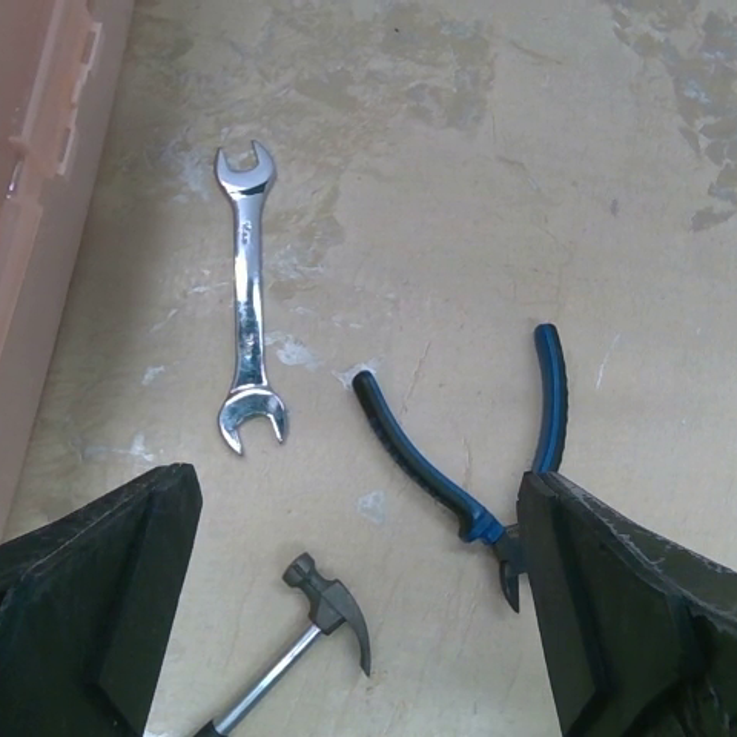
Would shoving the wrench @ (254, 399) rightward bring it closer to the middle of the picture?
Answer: yes
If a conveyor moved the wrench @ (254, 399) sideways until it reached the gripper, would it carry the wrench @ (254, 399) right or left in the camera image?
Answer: right
